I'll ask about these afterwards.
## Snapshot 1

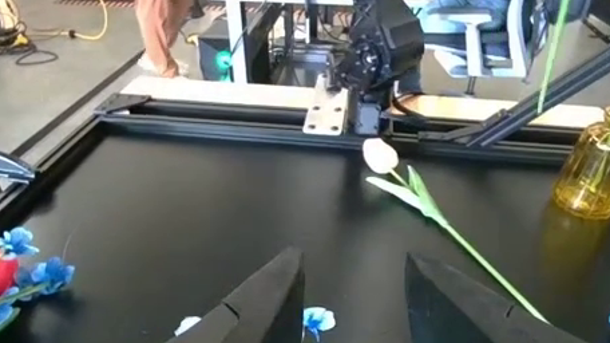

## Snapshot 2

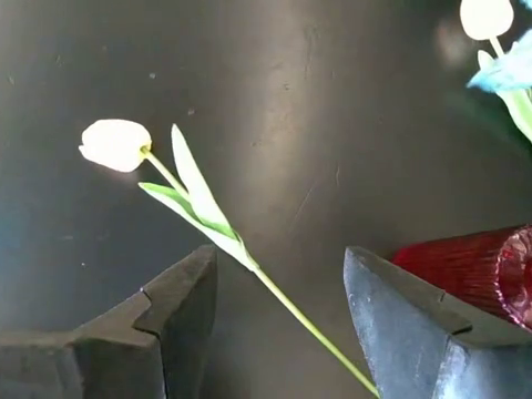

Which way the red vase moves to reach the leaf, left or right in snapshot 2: left.
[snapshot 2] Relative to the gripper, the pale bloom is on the left.
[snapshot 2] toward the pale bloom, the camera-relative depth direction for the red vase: farther
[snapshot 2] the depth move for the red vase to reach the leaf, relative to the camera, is farther
